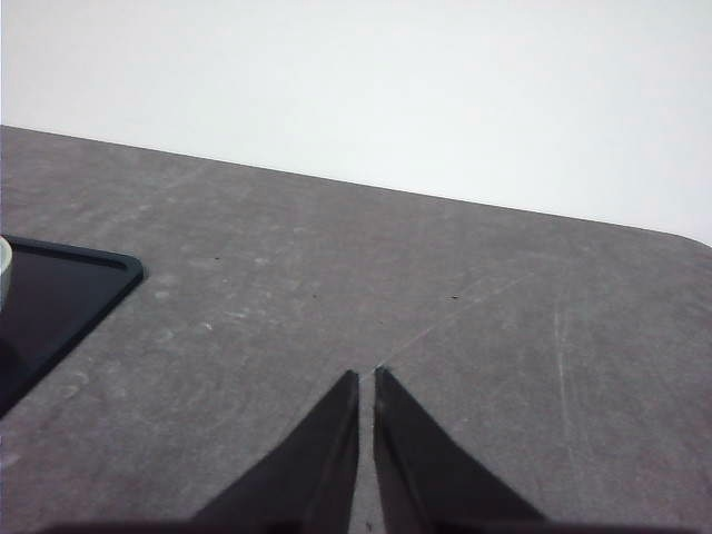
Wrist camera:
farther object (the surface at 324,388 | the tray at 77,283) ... tray at 77,283
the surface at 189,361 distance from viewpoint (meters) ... 0.343
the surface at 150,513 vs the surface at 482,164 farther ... surface at 482,164
